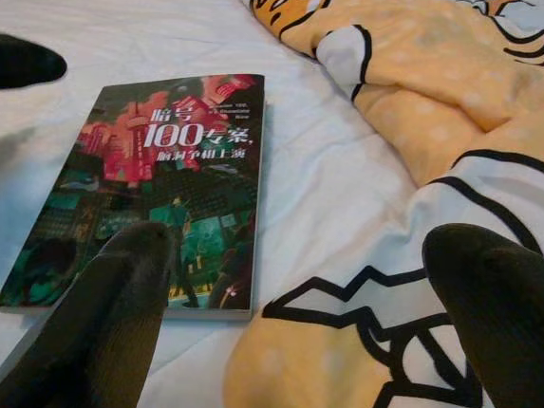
From this vantage point, how far off is the spot at pixel (140, 187) (m)?
=> Roughly 0.249 m.
Measure how far the book at (150, 184) and the spot at pixel (166, 76) are from each other. Report lengths in m.
=> About 0.165 m apart.
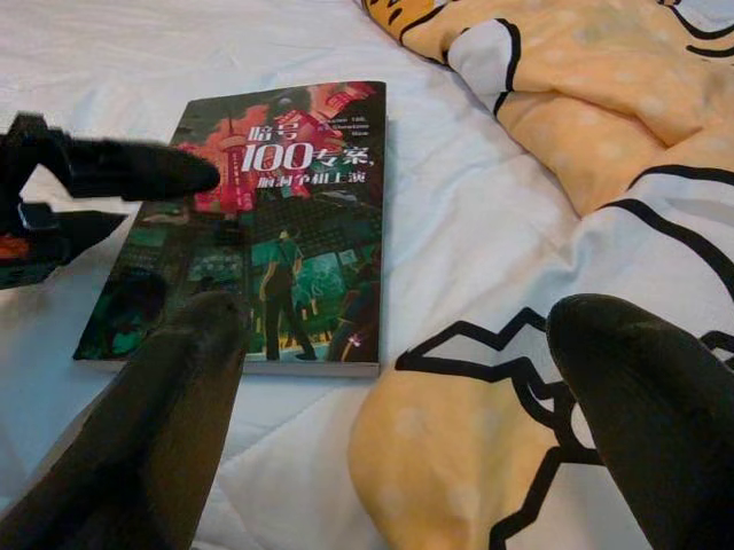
From this vantage point, how far off is the spot at pixel (647, 132) (m)?
=> Roughly 0.237 m.
Measure how far the spot at pixel (478, 224) and the book at (258, 218) are from each other. Report lengths in m.
=> About 0.117 m apart.
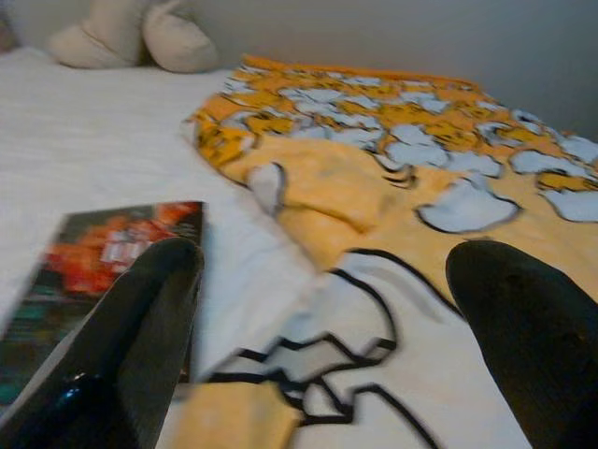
From this vantage point, how far off is the book at (94, 272) (m)?
=> Roughly 0.314 m.
Measure how far the book at (94, 272) and the spot at pixel (475, 257) are from each other. Report lengths in m.
=> About 0.309 m apart.
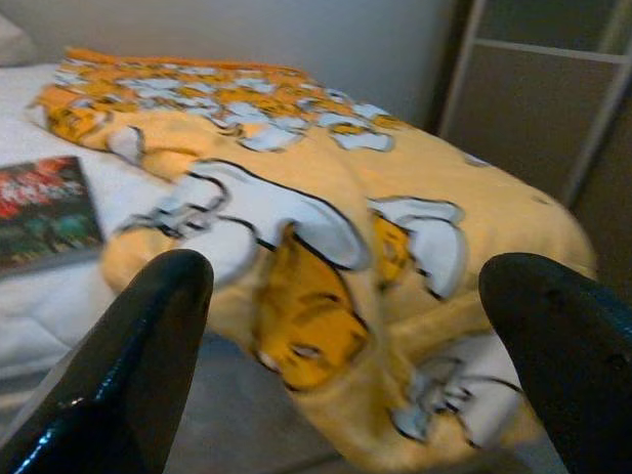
From this vantage point, how far off is the spot at pixel (132, 224) (m)?
=> Roughly 0.418 m.
Measure how far the yellow blanket at (296, 235) and the book at (41, 210) are from each other. Report lengths in m.
=> About 0.283 m apart.
